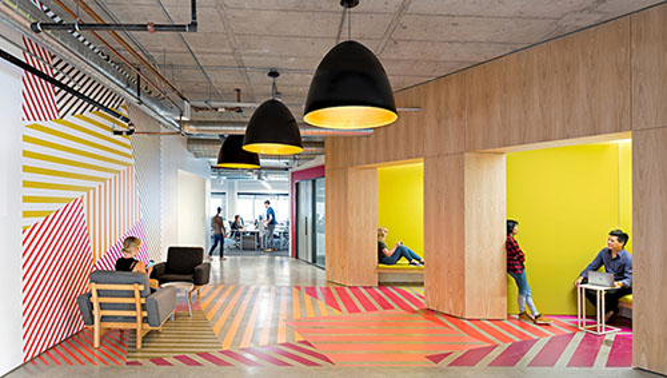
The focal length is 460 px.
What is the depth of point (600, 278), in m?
6.08
